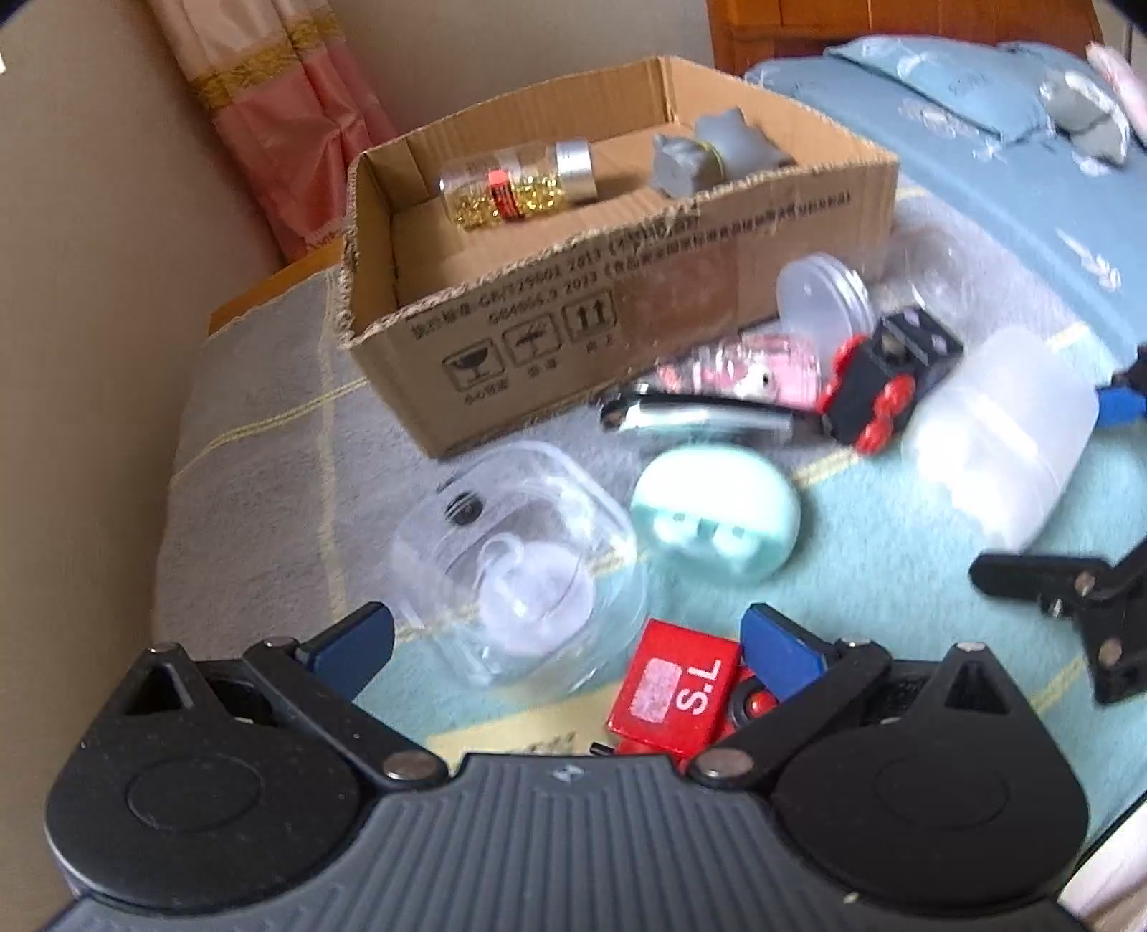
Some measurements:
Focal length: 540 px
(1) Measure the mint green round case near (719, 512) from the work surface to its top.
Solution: 22 mm
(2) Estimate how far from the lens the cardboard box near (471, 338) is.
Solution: 187 mm
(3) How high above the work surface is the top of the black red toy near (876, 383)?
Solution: 52 mm
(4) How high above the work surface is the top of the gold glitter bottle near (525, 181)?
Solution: 52 mm
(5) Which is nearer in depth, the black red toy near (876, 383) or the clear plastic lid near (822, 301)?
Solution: The black red toy
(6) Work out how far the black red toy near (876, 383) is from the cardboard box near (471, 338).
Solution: 145 mm
